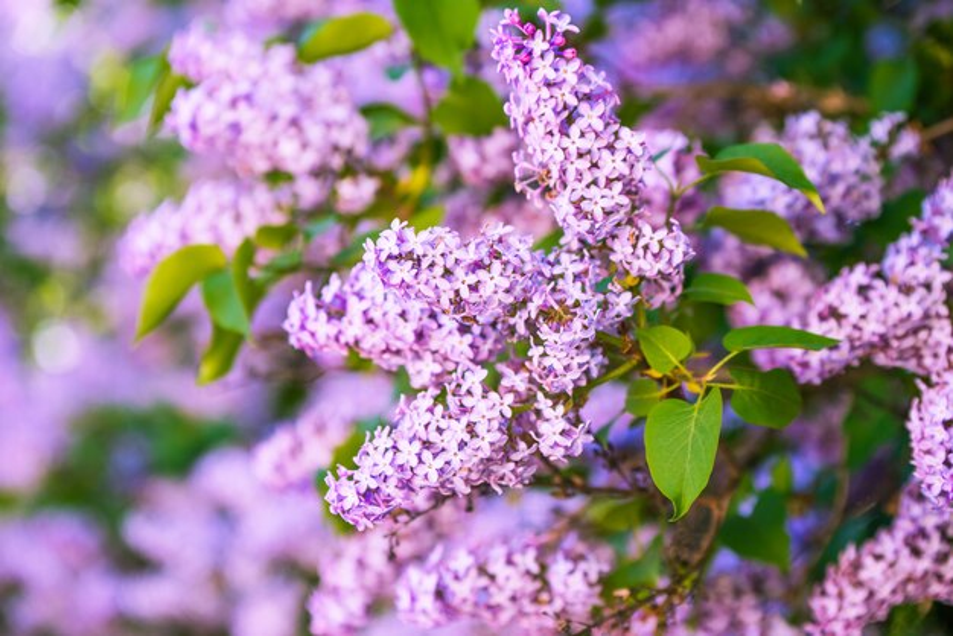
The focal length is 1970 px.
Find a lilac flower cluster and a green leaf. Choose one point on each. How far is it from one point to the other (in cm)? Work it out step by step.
Lilac flower cluster: at (585, 154), depth ≈ 74.1 cm
Green leaf: at (682, 448), depth ≈ 74.2 cm
Gap in the image plane ≈ 11.6 cm
Depth gap = 74.2 - 74.1 = 0.1 cm
Straight-line distance = √(gap in the image plane² + depth gap²) = √(11.6² + 0.1²) = 11.6 cm
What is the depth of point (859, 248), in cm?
97.6
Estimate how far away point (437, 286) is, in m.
0.728
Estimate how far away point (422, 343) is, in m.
0.793
